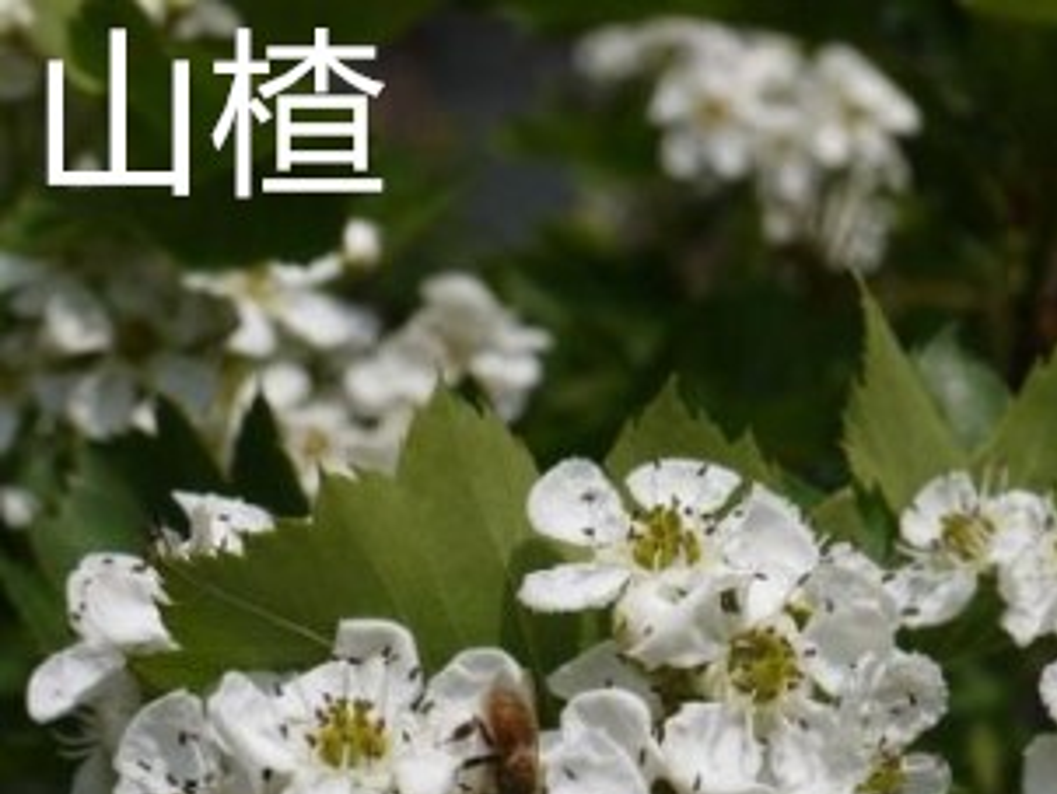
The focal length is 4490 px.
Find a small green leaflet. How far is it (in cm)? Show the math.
Location: (369, 561)
Edges: (141, 662), (533, 477)
Size in the image = √((533 - 141)² + (662 - 477)²) = 433 px
True size ≈ 2.9 cm
Depth = focal length · true size / size in the image = 4490 · 2.9 / 433 = 30.1 cm
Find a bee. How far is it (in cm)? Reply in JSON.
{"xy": [505, 774], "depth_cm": 28.5}
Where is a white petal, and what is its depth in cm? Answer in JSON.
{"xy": [768, 550], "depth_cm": 30.2}
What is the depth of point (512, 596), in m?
0.299
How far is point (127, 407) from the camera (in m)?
0.380
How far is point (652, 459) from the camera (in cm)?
31.0
